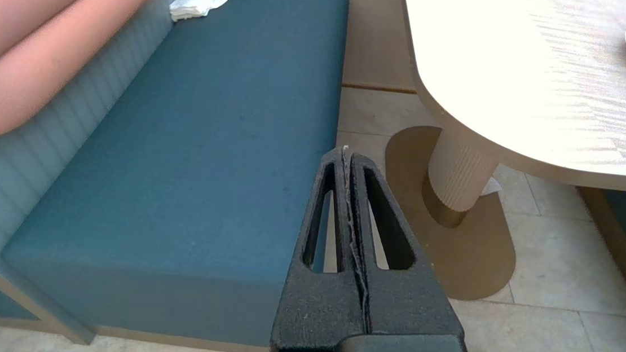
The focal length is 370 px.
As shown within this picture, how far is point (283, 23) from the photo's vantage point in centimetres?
108.5

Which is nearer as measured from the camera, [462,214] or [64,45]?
[64,45]

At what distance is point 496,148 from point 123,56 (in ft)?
2.714

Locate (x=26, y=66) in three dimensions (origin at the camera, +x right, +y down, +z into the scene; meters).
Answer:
(-0.417, -0.160, 0.523)

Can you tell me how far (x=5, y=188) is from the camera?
550 millimetres

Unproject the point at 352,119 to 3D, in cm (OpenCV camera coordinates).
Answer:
(16.1, -22.9, 149.4)

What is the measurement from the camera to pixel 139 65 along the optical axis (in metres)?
0.910

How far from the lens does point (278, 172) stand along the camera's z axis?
0.693 meters

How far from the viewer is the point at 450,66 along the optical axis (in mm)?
436

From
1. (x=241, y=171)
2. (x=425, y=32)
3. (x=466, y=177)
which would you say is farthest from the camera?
(x=466, y=177)

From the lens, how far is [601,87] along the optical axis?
0.429 meters

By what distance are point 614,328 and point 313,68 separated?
1077mm

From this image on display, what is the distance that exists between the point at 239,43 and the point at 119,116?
0.388m

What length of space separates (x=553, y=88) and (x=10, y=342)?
125.4 centimetres

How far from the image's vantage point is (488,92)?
0.407 m

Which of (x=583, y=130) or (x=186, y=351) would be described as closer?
(x=583, y=130)

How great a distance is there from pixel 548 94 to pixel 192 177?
563 millimetres

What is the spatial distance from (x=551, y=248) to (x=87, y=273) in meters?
1.256

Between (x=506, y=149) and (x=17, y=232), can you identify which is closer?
(x=506, y=149)

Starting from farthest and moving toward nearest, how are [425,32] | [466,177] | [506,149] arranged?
1. [466,177]
2. [425,32]
3. [506,149]

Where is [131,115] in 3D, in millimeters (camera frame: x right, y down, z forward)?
(-394, -130, 784)

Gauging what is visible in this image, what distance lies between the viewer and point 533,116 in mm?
383

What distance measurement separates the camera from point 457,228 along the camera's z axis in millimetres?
1147
